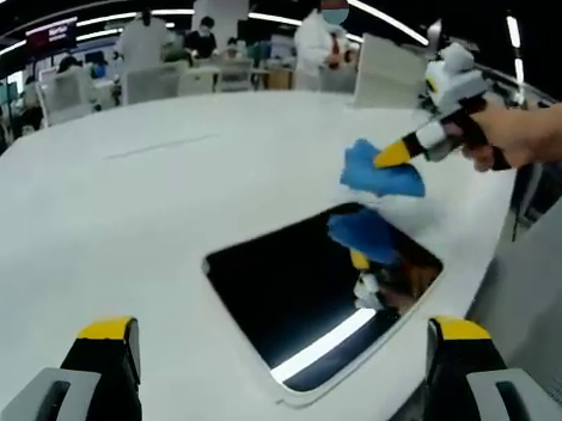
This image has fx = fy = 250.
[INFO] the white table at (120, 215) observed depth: 288 mm
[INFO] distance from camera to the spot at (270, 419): 128 mm
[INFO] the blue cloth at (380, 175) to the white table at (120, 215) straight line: 335 mm
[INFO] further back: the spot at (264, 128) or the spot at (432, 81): the spot at (264, 128)
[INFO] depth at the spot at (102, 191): 331 mm
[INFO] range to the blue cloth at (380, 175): 283 mm
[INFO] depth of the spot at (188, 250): 255 mm
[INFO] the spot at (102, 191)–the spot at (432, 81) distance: 493 mm
